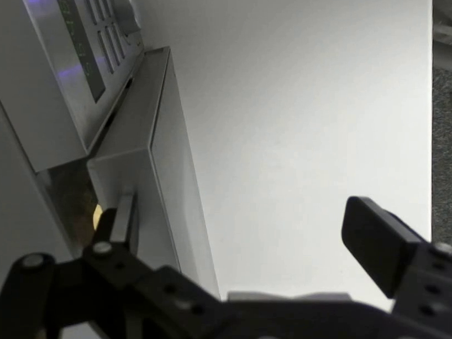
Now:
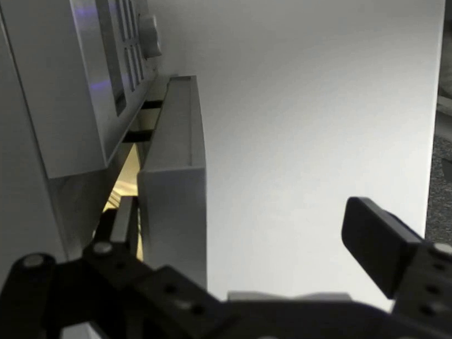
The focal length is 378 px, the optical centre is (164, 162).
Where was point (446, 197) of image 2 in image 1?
out of view
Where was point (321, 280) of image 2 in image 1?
[332, 229]
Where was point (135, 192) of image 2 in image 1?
hidden
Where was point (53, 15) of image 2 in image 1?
[10, 16]
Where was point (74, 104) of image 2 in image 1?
[45, 99]
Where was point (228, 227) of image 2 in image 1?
[234, 189]
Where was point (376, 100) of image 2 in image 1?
[368, 44]
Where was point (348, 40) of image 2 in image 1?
out of view
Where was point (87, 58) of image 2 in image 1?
[51, 52]
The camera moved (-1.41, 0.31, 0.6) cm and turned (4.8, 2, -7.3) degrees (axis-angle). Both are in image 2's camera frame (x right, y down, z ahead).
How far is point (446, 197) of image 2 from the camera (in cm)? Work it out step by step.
Match in image 1: out of view, so can't triangulate
Estimated depth ≈ 139.2 cm
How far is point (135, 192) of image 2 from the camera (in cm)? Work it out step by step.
Match in image 1: hidden, so can't triangulate
Estimated depth ≈ 37.7 cm
